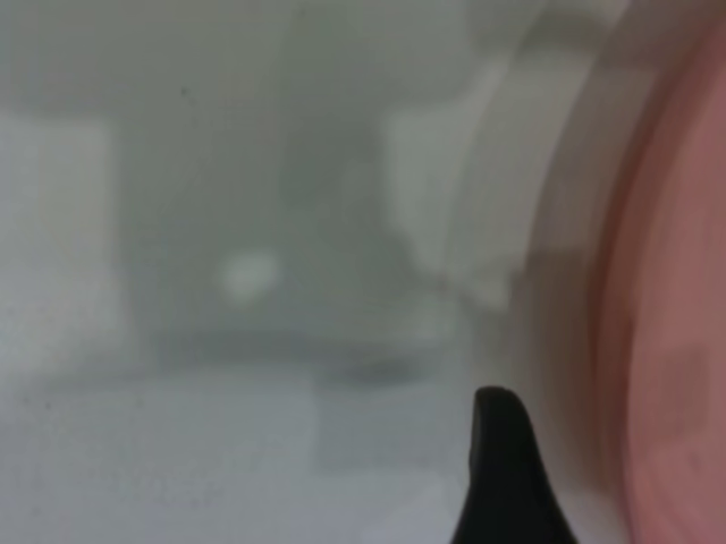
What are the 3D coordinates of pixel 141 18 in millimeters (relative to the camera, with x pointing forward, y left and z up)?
(119, 39, 44)

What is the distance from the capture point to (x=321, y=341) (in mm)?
136

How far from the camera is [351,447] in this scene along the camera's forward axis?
0.14m

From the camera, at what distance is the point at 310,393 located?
0.452ft

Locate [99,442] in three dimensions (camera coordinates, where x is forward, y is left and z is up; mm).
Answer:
(129, 50, -30)

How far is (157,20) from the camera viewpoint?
0.12m

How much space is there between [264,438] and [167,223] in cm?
4.6

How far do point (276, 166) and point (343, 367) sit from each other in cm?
4.2

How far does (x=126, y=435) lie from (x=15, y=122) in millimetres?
58

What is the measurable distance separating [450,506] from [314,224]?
0.222 ft

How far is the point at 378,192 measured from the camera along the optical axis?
13.4cm

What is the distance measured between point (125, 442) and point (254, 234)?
46 mm

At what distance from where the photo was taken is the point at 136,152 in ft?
0.40

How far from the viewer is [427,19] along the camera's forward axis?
0.428 ft

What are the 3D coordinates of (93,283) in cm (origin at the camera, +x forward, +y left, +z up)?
(12.4, 4.9, -0.1)

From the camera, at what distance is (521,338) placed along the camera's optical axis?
146 mm

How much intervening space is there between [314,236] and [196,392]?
0.04 metres

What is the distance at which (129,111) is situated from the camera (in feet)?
0.40
